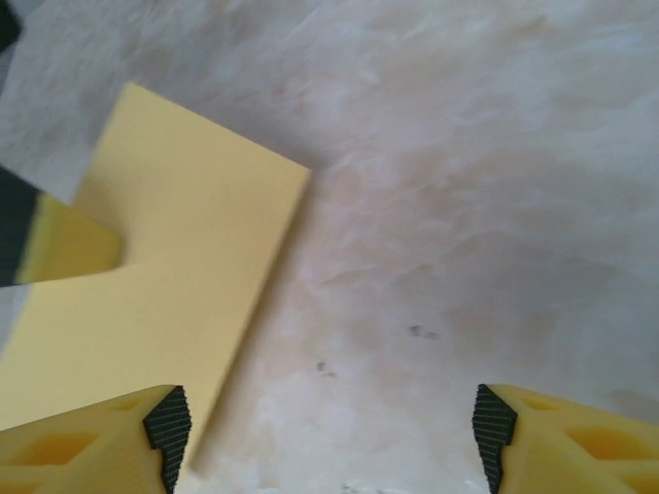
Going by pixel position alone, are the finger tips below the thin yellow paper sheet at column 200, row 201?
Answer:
yes
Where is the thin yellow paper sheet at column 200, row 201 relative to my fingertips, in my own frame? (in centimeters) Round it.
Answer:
6 to the left, 1 up and 12 forward
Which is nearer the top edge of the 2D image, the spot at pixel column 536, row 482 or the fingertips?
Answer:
the fingertips
